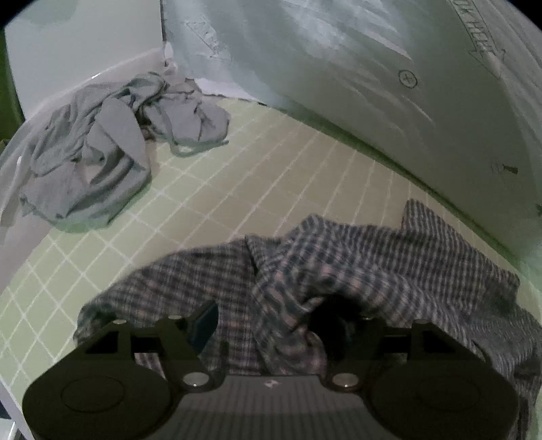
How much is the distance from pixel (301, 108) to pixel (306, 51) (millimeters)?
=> 120 mm
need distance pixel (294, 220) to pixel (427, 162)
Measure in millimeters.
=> 271 mm
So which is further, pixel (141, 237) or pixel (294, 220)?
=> pixel (294, 220)
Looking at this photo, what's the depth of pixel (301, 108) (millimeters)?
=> 432 mm
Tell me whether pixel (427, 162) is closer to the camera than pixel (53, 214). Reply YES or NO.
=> NO
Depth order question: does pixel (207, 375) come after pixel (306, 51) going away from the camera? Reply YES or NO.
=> NO
